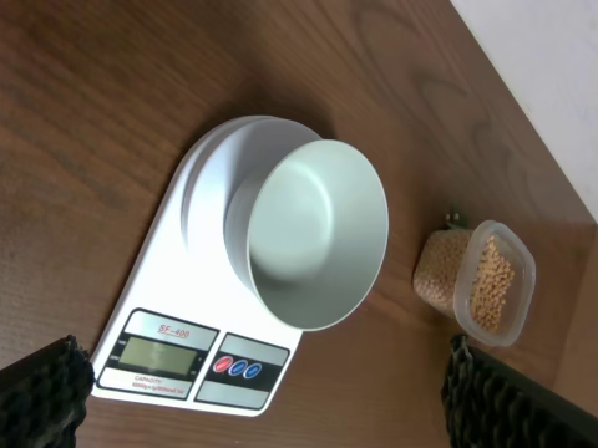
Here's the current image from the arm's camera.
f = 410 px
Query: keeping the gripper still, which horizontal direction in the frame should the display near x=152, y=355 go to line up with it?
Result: right
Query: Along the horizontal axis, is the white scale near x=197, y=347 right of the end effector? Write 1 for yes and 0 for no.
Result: 0
